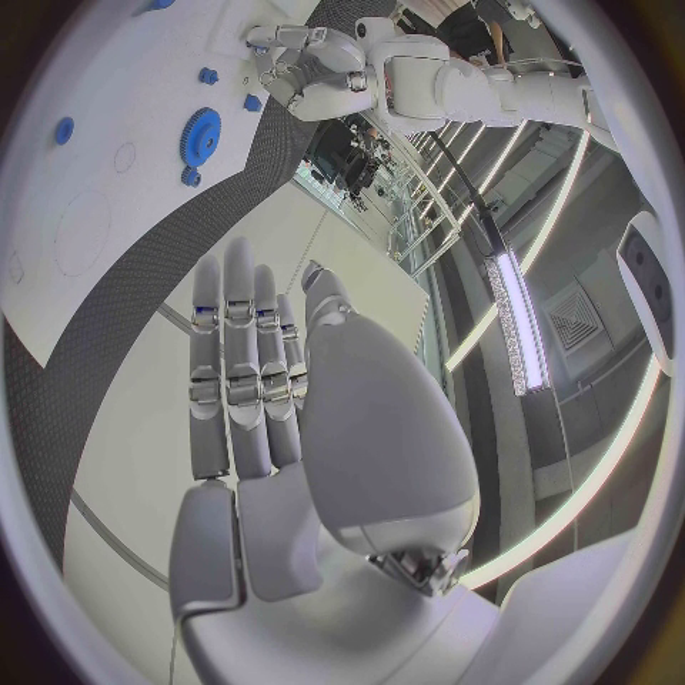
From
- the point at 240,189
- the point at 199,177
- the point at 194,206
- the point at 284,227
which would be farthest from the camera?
the point at 284,227

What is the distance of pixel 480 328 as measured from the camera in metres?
1.35

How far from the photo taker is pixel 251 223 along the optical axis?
1.00 metres

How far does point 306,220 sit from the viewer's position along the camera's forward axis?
1077 mm

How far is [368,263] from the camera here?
3.849ft

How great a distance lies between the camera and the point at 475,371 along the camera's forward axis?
1.98 metres

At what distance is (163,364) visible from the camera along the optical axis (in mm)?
777

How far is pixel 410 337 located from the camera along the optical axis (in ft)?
4.18

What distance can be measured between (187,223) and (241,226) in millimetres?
951

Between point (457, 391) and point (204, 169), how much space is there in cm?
254.9

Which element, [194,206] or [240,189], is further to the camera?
[240,189]

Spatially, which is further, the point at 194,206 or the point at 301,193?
the point at 301,193

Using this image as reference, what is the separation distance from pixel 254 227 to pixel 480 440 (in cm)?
257.6

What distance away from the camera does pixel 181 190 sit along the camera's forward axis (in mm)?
158

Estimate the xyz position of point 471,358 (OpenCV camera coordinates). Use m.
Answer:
(1.716, 0.169, 2.077)

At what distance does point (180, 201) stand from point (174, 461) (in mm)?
1130

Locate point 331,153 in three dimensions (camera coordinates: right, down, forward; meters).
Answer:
(-0.032, -1.288, 1.340)

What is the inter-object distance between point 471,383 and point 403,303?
1.53m

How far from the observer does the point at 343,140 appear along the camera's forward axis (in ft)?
4.14

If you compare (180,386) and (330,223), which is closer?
(180,386)

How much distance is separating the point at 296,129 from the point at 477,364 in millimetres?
2553

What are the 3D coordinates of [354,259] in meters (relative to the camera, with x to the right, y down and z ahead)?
(0.118, -0.414, 1.151)

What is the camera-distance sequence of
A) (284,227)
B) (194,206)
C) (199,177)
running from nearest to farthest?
(199,177) → (194,206) → (284,227)
